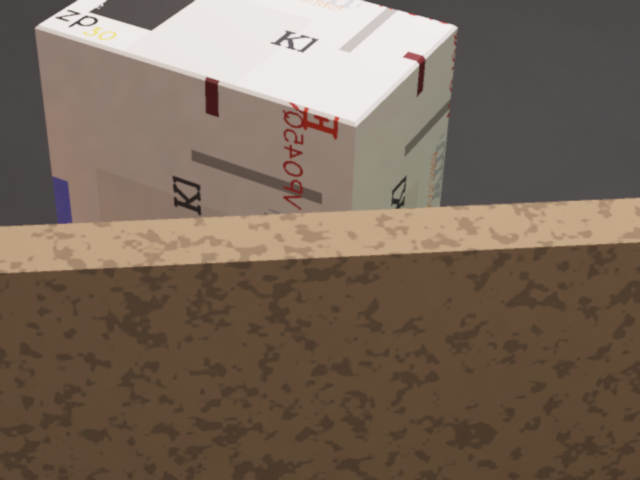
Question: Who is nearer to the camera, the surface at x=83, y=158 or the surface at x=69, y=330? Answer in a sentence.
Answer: Comparing the surface at x=83, y=158 with the surface at x=69, y=330, the nearer to the camera is the surface at x=69, y=330.

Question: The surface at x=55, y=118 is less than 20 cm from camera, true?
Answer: no

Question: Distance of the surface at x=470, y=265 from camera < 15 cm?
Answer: no

